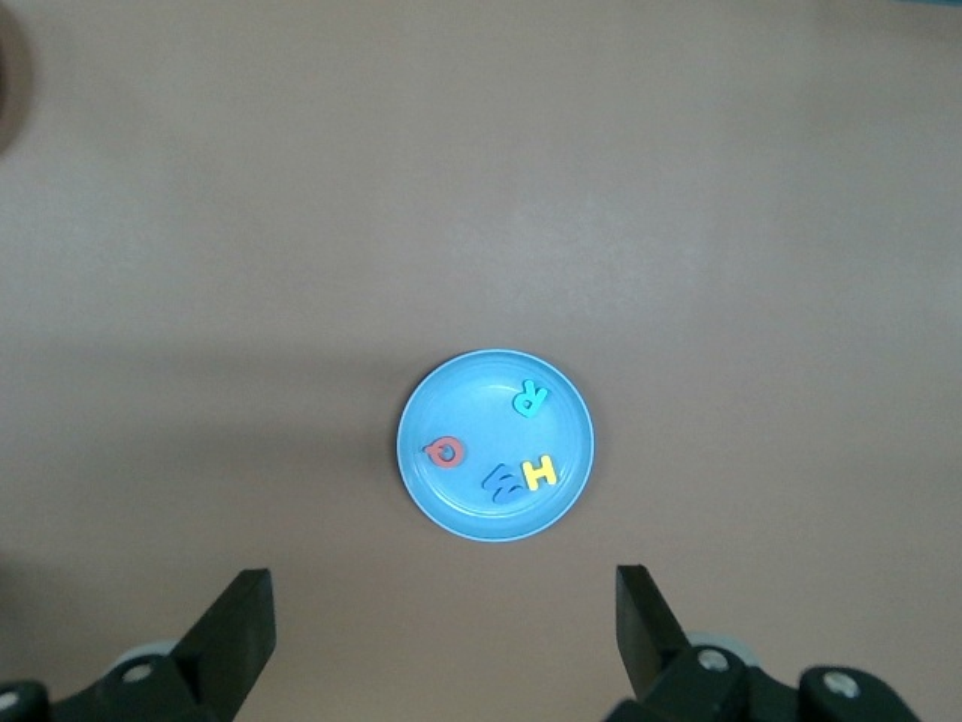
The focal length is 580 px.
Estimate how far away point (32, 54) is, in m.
0.551
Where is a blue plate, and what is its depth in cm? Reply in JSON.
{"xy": [451, 399], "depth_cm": 59.6}
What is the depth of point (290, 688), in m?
0.626
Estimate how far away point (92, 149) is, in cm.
56.2
